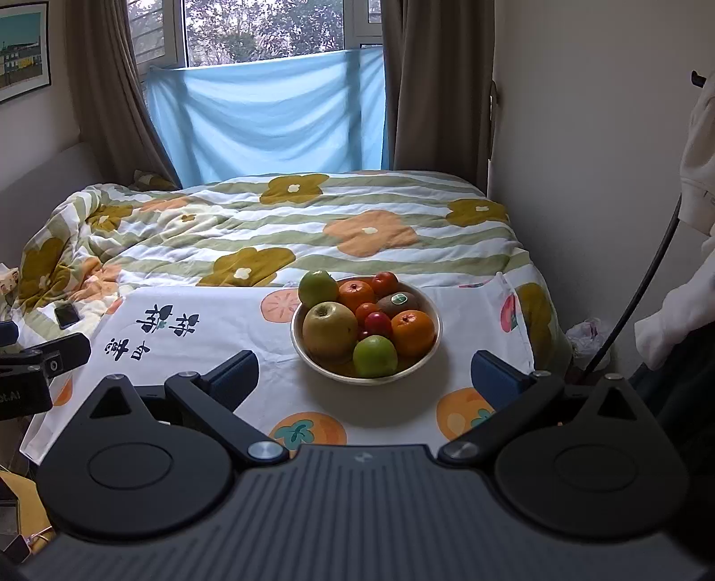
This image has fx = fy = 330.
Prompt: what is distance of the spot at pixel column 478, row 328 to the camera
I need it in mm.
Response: 466

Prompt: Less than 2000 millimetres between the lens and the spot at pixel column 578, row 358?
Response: yes

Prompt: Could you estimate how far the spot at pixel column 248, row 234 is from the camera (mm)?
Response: 1086

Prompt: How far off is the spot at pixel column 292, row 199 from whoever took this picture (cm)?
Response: 127.1

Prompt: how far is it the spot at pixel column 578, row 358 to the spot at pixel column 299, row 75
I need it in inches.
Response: 65.9

